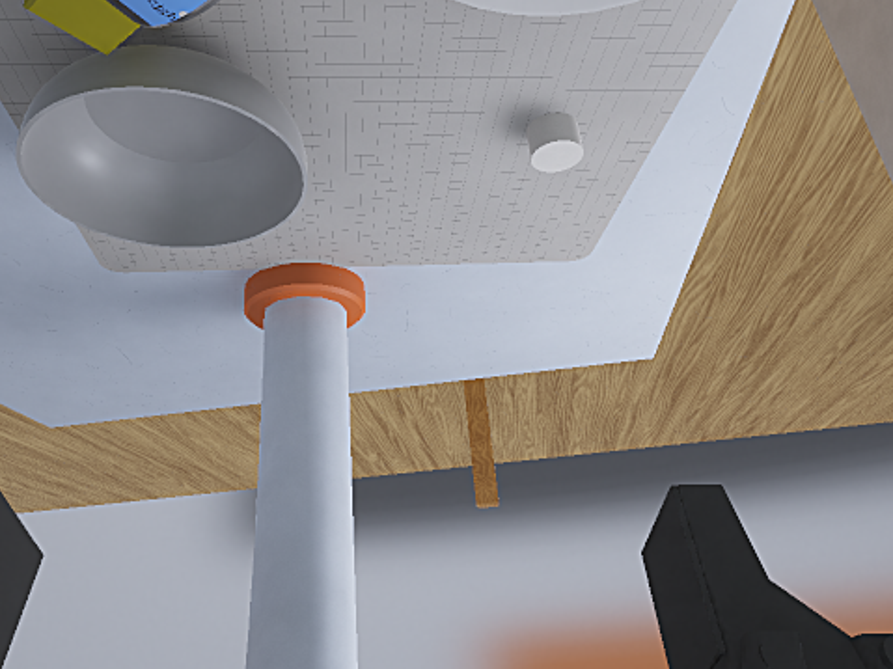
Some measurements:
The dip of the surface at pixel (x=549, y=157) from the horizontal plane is 0 degrees.
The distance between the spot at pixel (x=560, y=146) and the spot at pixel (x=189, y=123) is 0.193 meters.
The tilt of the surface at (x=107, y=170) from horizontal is 49 degrees.
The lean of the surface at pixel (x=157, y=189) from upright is 39 degrees.
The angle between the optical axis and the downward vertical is 67 degrees.
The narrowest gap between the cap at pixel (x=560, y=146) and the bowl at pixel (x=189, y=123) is 0.121 meters.
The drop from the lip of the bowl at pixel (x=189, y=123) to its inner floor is 0.041 meters.
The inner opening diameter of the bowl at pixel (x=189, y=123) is 0.126 meters.
